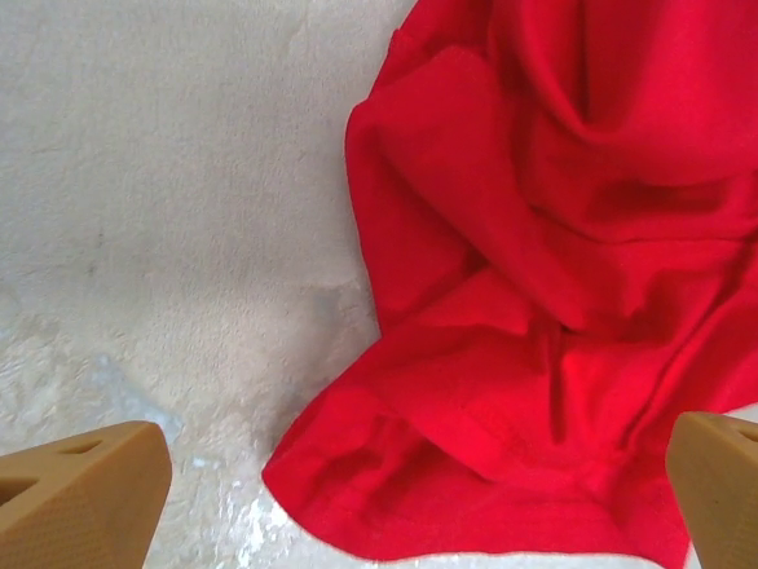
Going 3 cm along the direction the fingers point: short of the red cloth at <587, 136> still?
Yes.
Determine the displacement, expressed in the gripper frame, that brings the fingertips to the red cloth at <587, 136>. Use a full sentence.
The TCP reaches the red cloth at <587, 136> after a tool-frame translation of 4 cm right, 4 cm up and 5 cm forward.
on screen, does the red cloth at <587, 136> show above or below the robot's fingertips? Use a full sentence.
In the image, the red cloth at <587, 136> is above the robot's fingertips.
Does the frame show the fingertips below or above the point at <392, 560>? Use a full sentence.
In the frame, the fingertips are above the point at <392, 560>.
